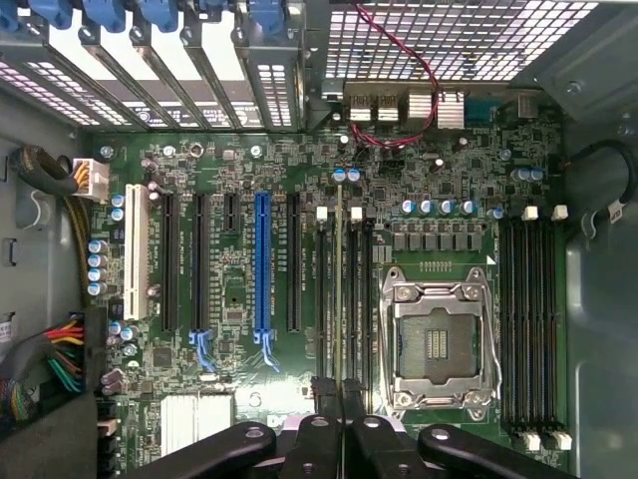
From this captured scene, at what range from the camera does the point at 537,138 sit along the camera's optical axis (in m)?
0.27

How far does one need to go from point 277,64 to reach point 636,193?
205mm

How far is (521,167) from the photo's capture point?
271 mm

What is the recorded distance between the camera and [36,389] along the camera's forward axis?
8.66 inches

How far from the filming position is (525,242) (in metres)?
0.27

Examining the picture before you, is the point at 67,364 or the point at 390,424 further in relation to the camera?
the point at 67,364

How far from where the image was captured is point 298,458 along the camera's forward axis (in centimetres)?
8.2

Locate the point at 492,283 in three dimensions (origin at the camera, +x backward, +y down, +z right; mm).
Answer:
(-267, 27, 119)

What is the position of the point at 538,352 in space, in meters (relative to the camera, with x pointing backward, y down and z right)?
(-0.263, 0.073, 0.149)

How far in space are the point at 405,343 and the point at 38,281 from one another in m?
0.23

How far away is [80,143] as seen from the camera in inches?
10.21

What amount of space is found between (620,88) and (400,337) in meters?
0.18

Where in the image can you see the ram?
[339,289]

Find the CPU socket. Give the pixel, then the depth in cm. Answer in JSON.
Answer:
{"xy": [436, 344], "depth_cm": 26.2}

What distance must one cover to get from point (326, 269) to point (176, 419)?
0.445 feet

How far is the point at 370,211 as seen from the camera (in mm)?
248

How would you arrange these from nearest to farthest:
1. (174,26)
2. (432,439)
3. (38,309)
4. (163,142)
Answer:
1. (432,439)
2. (174,26)
3. (38,309)
4. (163,142)

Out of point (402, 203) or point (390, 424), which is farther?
point (402, 203)

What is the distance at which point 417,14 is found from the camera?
0.548 feet
